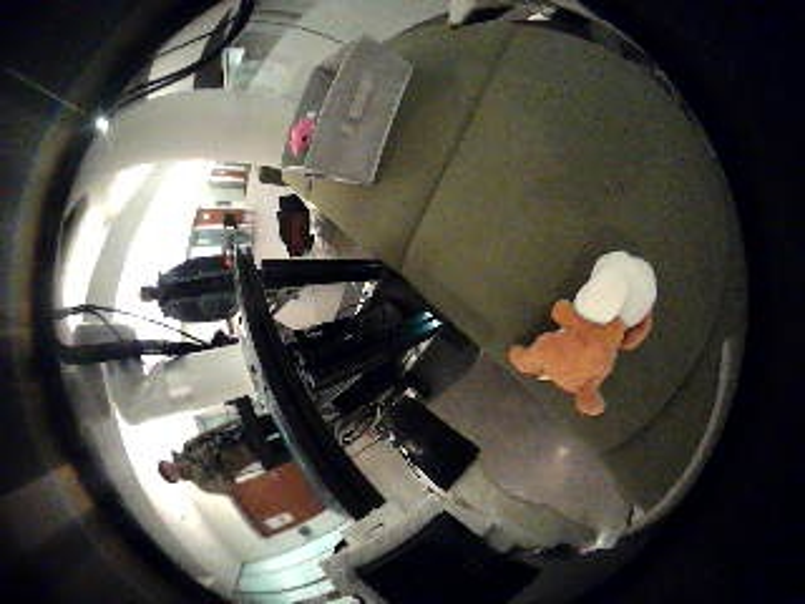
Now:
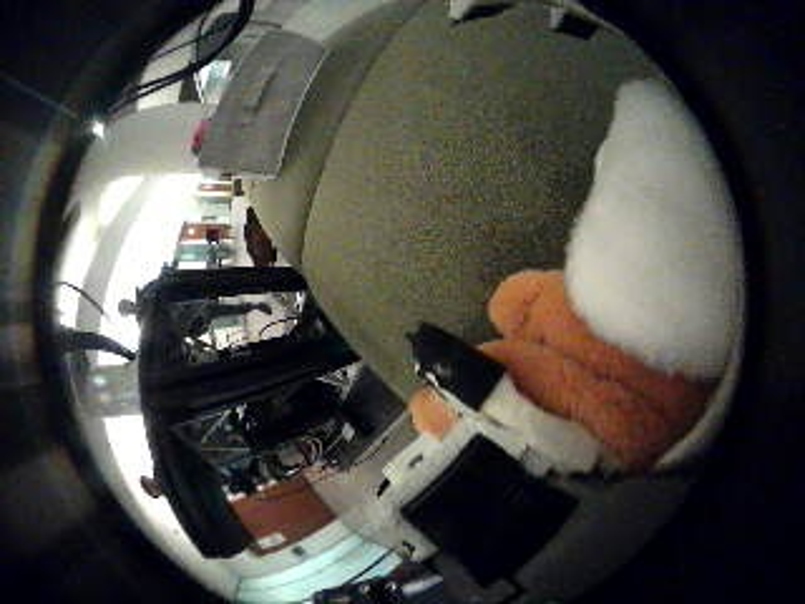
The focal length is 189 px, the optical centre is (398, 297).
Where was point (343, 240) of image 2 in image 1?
[461, 254]
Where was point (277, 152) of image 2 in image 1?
[374, 159]
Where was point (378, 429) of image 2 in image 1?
[438, 390]
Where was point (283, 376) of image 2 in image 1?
[403, 343]
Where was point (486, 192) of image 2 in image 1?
[554, 251]
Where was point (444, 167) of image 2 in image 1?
[536, 232]
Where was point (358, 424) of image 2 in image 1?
[419, 388]
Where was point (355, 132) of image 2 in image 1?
[471, 180]
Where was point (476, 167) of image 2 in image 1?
[552, 237]
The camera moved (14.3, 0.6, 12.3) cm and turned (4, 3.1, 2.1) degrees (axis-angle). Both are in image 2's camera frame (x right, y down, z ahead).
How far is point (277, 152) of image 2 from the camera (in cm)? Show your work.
In image 1: (374, 159)
Lens distortion: too large to triangulate
Estimated depth ≈ 26.5 cm
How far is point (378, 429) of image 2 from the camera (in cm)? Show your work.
In image 1: (438, 390)
Lens distortion: too large to triangulate
Estimated depth ≈ 37.1 cm
